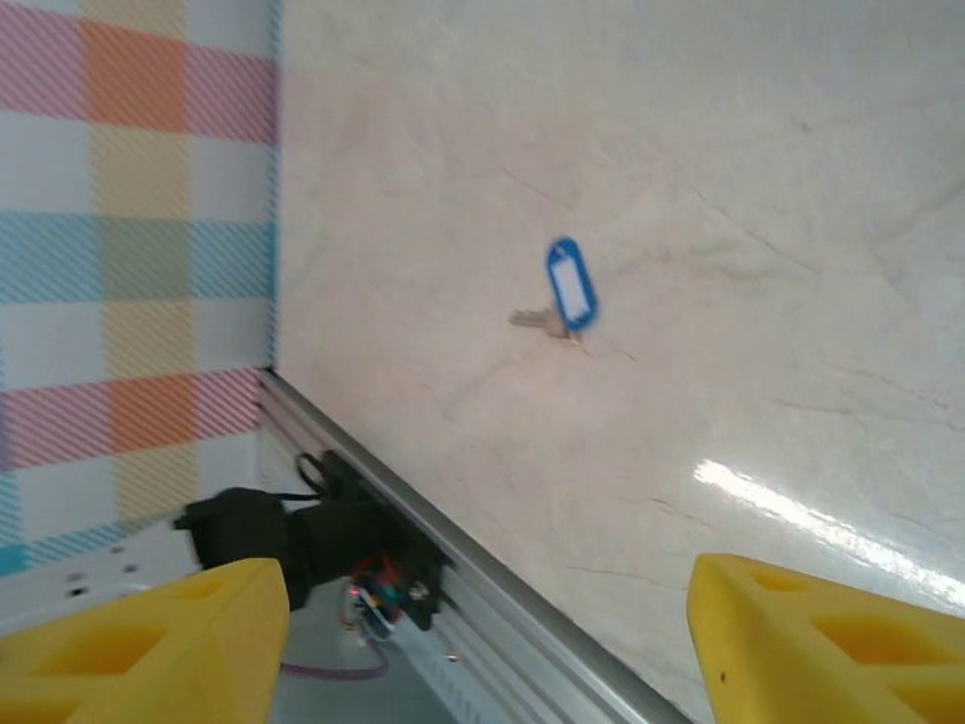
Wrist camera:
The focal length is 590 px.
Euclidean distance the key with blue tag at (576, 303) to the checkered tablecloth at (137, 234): 51.7 cm.
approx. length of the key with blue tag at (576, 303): 4.8 cm.
